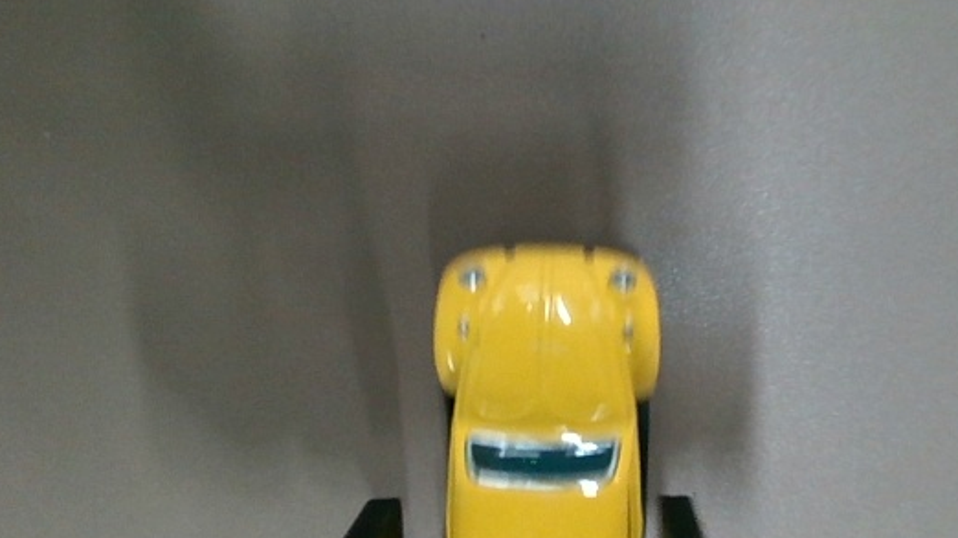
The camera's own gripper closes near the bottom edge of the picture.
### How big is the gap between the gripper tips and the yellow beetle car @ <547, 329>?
5.8 centimetres

